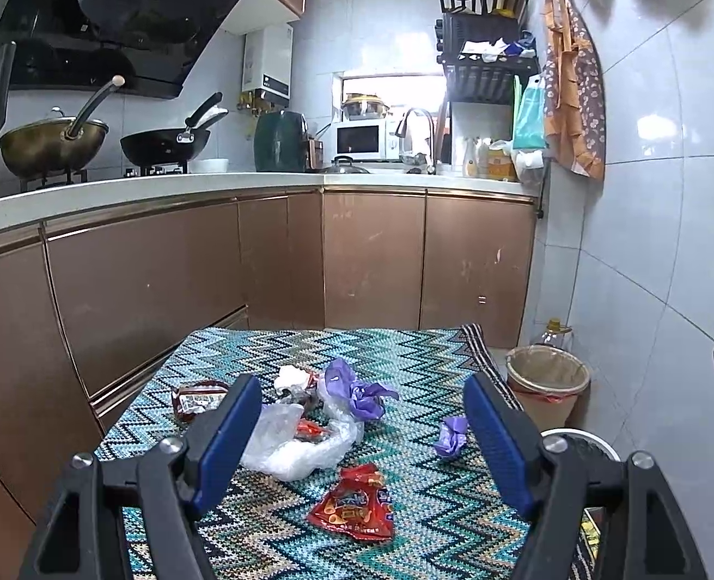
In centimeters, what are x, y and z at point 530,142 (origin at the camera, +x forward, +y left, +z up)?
(91.5, -56.8, 48.5)

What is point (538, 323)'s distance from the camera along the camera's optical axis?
1129 millimetres

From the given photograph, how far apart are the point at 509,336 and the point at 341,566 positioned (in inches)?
52.62

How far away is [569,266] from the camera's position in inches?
40.59

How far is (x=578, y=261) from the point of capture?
1014 mm

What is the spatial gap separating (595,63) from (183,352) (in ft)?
4.391

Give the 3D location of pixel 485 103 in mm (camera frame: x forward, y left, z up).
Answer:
(1572, -720, 1049)

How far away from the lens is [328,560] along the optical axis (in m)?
0.226

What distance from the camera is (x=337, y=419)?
1.335 ft

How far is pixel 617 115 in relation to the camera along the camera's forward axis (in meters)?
0.620

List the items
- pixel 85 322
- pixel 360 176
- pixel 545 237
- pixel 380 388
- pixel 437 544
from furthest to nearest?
pixel 360 176, pixel 545 237, pixel 85 322, pixel 380 388, pixel 437 544

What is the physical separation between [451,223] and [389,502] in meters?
1.170

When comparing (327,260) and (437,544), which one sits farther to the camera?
(327,260)

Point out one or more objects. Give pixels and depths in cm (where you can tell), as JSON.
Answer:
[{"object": "flat red foil snack wrapper", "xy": [354, 507], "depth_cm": 26.9}, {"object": "small white paper wad", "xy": [290, 376], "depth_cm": 50.2}, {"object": "dark red packet", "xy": [199, 401], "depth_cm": 40.6}, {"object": "crumpled clear plastic bag", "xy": [294, 447]}, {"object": "twisted purple plastic scrap", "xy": [360, 392], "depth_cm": 41.0}]

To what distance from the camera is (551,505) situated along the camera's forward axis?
5.3 centimetres

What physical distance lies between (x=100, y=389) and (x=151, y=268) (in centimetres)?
27.2

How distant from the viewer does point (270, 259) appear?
1078mm
